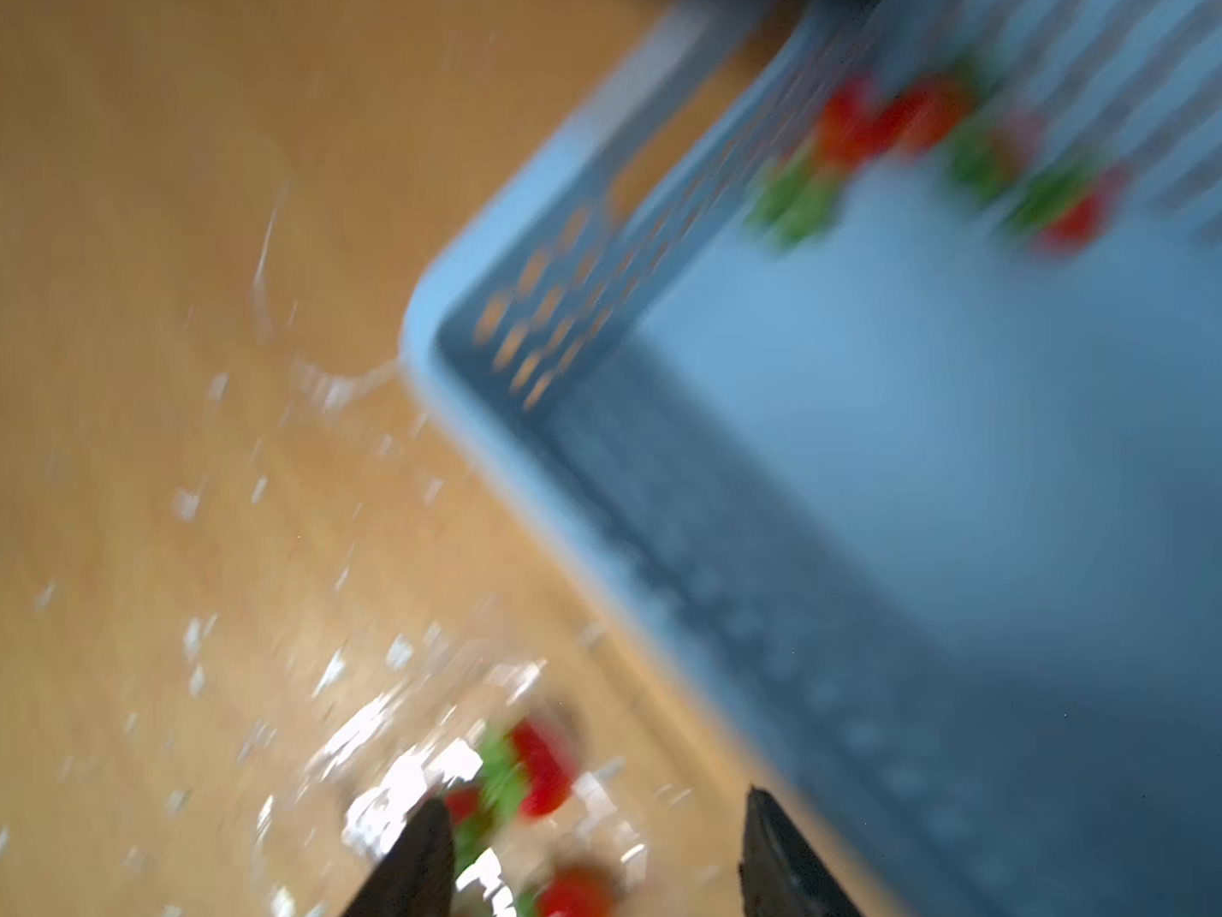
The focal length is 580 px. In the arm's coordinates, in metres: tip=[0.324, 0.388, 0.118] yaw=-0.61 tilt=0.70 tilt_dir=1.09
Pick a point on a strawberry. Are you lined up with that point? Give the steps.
Strawberry: at (568, 907)
Spot straight below the gripper: (606, 735)
Error right in the picture ≈ -0.012 m
Error up in the picture ≈ -0.046 m
Picture right, in the arm's axes = (cos(yaw), sin(yaw)) = (cos(-0.61), sin(-0.61)) = (0.820, -0.573)
Picture up, in the arm's axes = (-sin(yaw), cos(yaw)) = (0.573, 0.820)
Move = error right × picture right + error up × picture up = -0.012 × (0.820, -0.573) + (-0.046) × (0.573, 0.820) = (-0.036, -0.031) m
Goal = tip + move = (0.324, 0.388) + (-0.036, -0.031) = (0.288, 0.357) m
Length of the move = √((-0.036)² + (-0.031)²) = 0.048 m
Lined up (within 0.02 m)? 0.048 ≥ 0.02, so no
